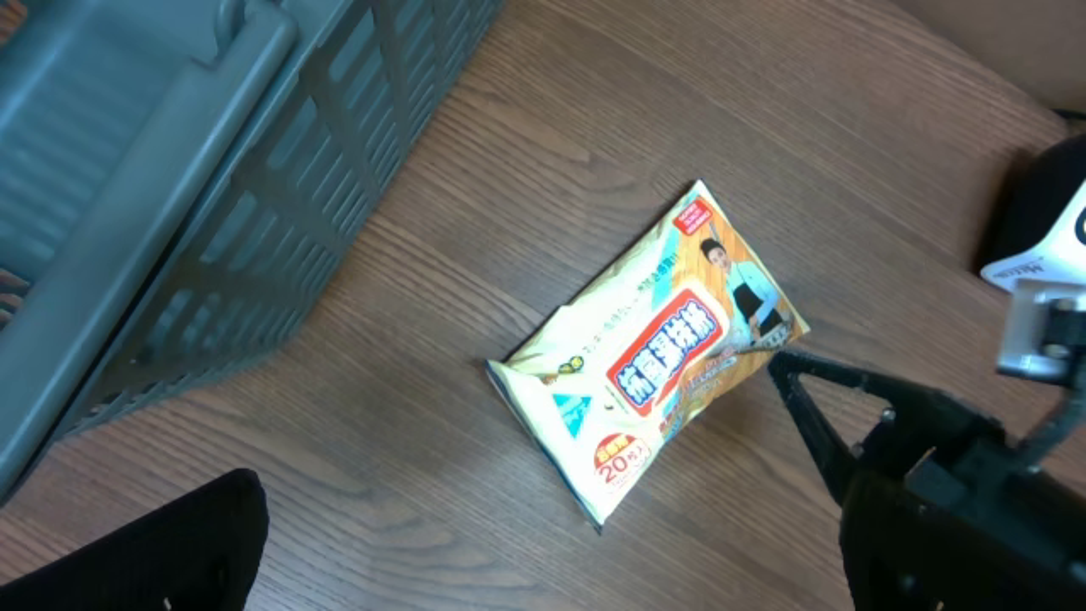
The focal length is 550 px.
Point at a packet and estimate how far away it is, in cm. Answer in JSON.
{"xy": [676, 323], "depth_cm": 37.6}
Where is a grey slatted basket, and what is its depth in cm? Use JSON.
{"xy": [221, 153], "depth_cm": 13.5}
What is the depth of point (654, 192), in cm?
41.3
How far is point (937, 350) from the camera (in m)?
0.431
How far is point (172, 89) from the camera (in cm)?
12.9
